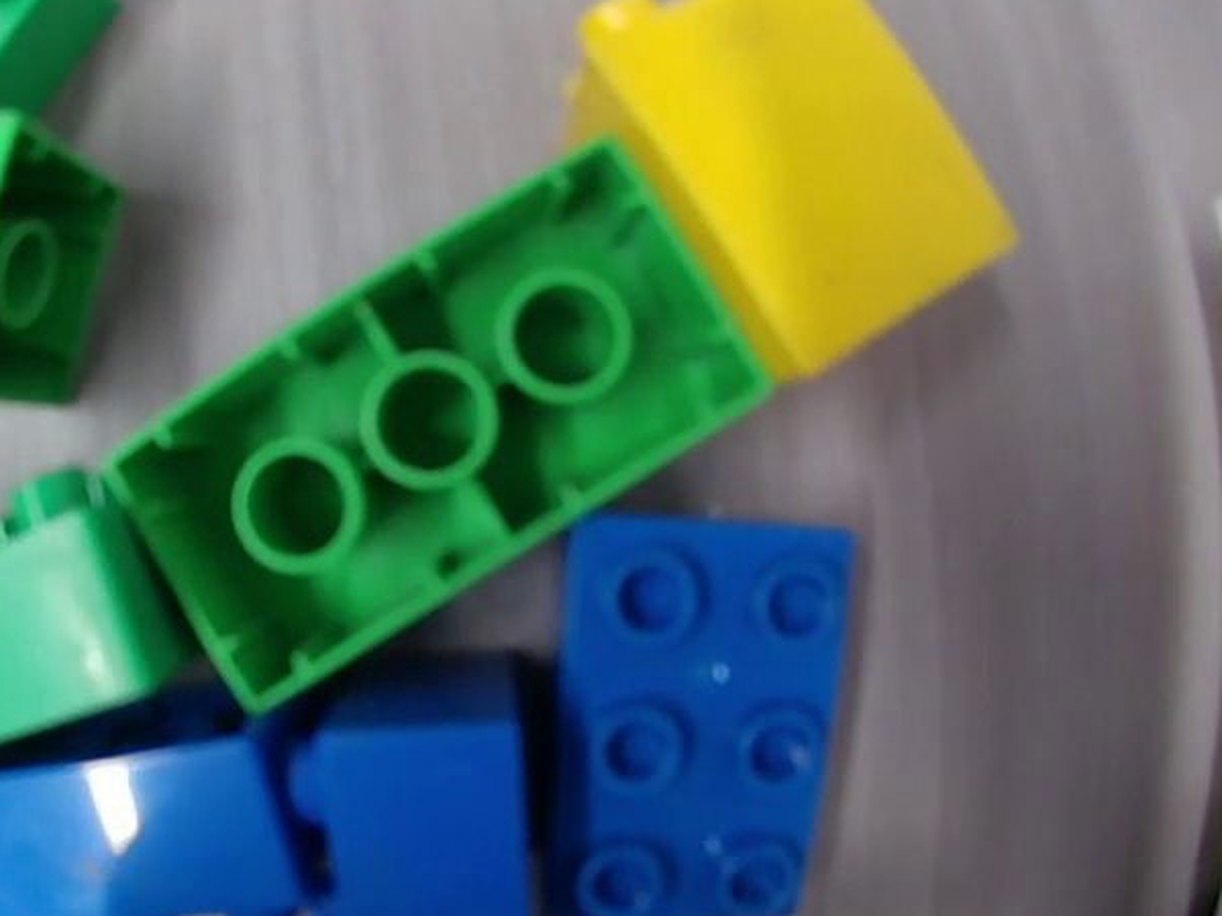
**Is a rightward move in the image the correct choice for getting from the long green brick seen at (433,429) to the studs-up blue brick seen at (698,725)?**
Yes.

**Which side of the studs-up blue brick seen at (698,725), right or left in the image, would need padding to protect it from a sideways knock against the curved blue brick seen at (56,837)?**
Left.

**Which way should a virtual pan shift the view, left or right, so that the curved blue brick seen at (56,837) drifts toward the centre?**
Left.

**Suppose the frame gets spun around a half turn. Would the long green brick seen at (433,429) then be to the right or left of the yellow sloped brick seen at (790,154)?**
Right.

